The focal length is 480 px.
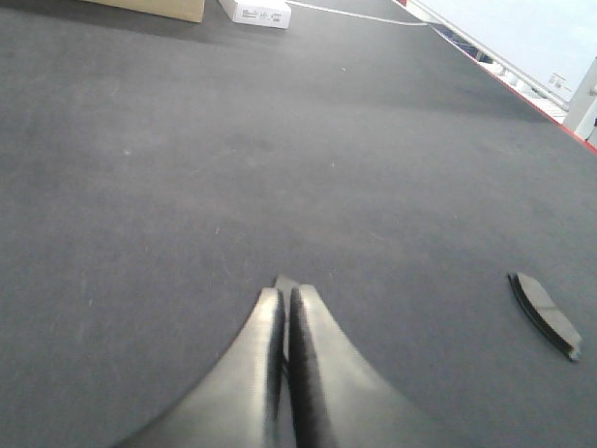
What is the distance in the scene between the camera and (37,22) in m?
0.80

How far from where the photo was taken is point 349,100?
878 millimetres

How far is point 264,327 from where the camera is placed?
0.311 feet

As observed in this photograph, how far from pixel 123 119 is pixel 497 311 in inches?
20.12

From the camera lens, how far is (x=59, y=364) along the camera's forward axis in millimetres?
346

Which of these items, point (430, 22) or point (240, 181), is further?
point (430, 22)

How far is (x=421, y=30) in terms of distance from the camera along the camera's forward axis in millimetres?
1443

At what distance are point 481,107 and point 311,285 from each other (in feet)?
2.41

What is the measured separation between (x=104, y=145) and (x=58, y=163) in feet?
0.21

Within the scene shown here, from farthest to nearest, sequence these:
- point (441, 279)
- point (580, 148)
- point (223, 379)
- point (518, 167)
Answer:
1. point (580, 148)
2. point (518, 167)
3. point (441, 279)
4. point (223, 379)

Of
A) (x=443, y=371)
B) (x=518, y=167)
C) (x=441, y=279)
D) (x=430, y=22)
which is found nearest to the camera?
(x=443, y=371)

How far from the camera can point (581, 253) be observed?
652 millimetres

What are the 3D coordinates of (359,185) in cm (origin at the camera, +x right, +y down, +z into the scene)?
(8.2, -5.2, 64.5)

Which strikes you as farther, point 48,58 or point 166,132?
point 48,58

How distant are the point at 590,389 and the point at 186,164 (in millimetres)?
485

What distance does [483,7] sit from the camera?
1.34 meters

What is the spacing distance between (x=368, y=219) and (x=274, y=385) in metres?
0.52

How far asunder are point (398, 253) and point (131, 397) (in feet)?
1.06

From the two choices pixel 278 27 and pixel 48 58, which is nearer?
pixel 48 58

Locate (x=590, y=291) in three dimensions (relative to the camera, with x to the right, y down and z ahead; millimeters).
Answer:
(349, 80, 588)

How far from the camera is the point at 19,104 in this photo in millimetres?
592

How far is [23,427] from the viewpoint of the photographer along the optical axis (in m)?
0.31

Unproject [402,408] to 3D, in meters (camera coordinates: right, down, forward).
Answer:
(0.015, 0.026, 0.070)
